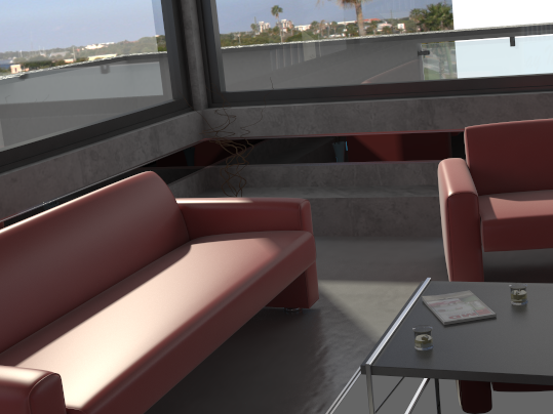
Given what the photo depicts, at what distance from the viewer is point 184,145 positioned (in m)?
7.25

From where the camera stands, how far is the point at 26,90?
18.8 feet

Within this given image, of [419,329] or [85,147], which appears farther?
[85,147]

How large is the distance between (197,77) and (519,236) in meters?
3.43

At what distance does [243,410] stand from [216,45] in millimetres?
4013

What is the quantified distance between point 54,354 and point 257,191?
12.4ft

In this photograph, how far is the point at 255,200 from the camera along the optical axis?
17.4 feet

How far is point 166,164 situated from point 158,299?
9.49 feet

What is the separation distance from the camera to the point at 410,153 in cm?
693

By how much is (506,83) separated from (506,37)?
0.34 metres

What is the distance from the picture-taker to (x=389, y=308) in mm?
5259

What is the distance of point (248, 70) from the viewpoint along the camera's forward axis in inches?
294

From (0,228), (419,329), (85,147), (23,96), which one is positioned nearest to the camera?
(419,329)

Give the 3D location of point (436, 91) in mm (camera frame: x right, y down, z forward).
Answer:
(1223, -881, 6859)

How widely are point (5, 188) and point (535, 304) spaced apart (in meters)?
3.08

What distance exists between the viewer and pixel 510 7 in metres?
6.55

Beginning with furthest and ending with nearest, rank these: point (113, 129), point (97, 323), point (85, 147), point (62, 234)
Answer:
point (113, 129)
point (85, 147)
point (62, 234)
point (97, 323)

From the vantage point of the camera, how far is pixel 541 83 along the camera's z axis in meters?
6.55

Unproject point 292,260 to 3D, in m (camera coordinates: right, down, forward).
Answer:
(0.09, 0.28, 4.85)

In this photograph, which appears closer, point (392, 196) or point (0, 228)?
point (0, 228)

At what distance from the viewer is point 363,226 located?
681 centimetres

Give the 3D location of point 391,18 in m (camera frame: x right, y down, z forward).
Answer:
(0.89, -1.45, 6.91)

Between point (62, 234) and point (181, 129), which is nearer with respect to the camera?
point (62, 234)
